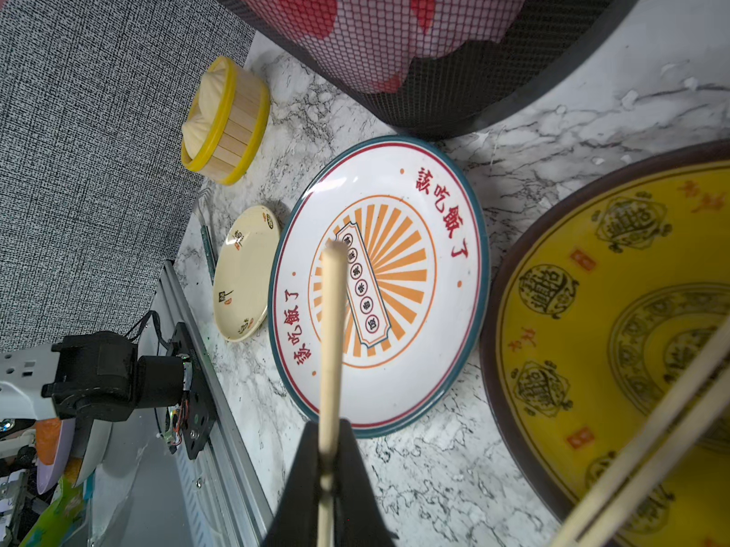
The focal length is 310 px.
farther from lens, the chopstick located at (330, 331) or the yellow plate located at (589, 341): yellow plate
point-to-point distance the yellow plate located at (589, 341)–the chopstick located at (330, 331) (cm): 13.8
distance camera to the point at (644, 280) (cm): 14.2
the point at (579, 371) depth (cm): 15.0
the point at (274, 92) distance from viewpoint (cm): 42.8
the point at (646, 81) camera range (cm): 15.8
